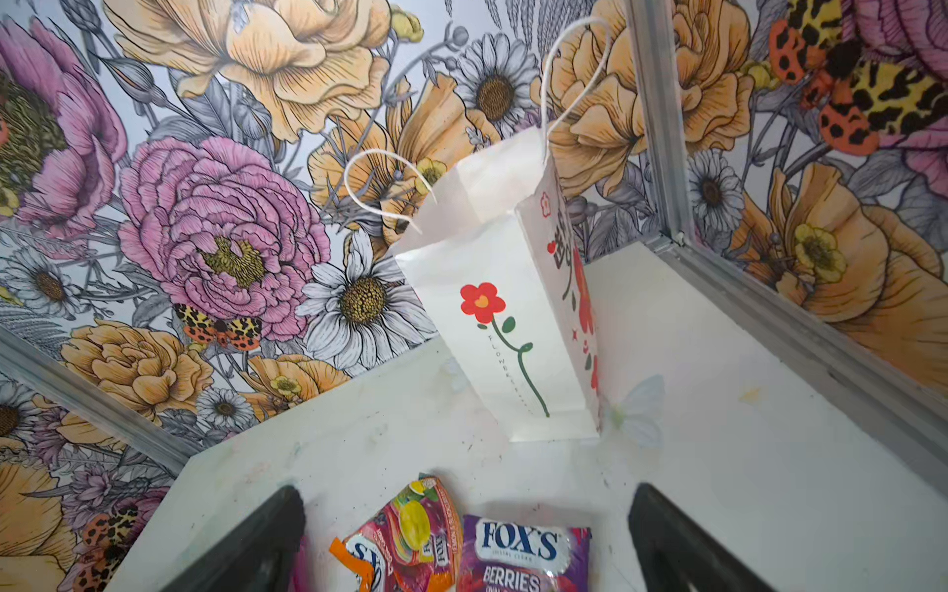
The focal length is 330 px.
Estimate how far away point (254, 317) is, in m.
0.652
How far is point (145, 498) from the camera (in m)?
0.745
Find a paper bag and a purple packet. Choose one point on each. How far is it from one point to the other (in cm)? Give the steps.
Paper bag: at (492, 266), depth ≈ 25.9 cm
Purple packet: at (515, 558), depth ≈ 27.7 cm
Difference in the image plane ≈ 22.6 cm
Depth difference = 27.7 - 25.9 = 1.8 cm
Total distance = sqrt(difference in the image plane^2 + depth difference^2) = sqrt(22.6^2 + 1.8^2) = 22.7 cm
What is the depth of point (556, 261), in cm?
27.5
